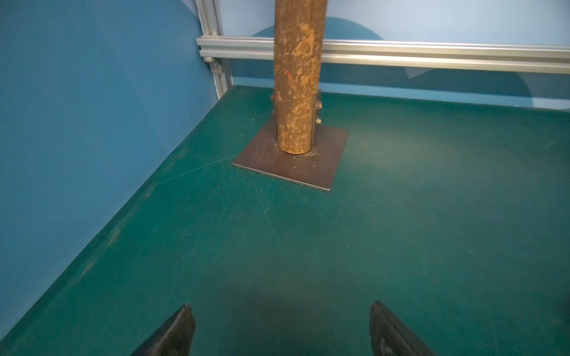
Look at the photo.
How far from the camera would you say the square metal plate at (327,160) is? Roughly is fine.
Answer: around 28 centimetres
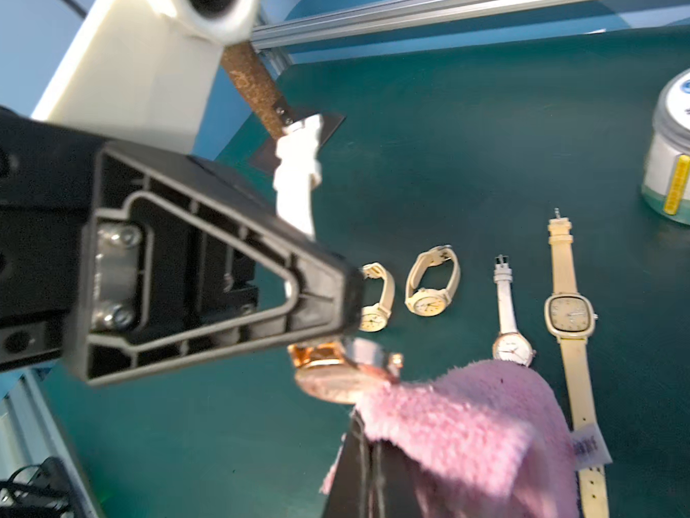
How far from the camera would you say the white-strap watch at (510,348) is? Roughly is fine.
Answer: around 29 centimetres
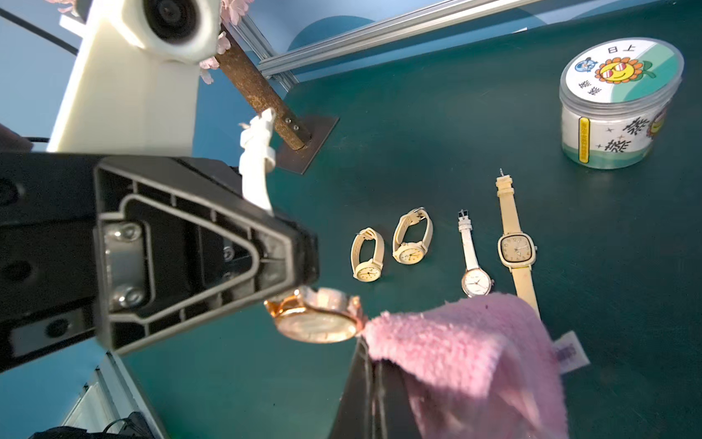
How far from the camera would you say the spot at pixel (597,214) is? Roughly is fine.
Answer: around 27 centimetres
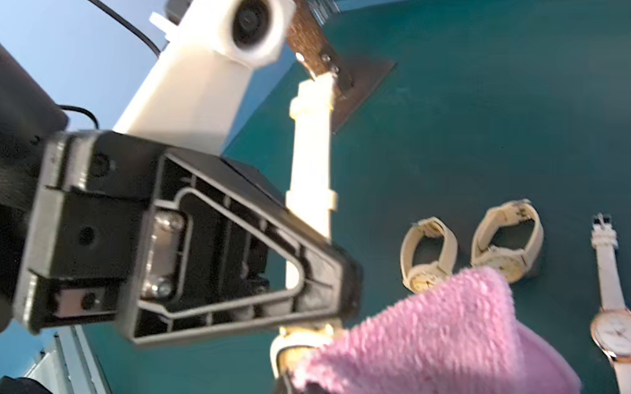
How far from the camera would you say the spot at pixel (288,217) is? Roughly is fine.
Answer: around 14 centimetres
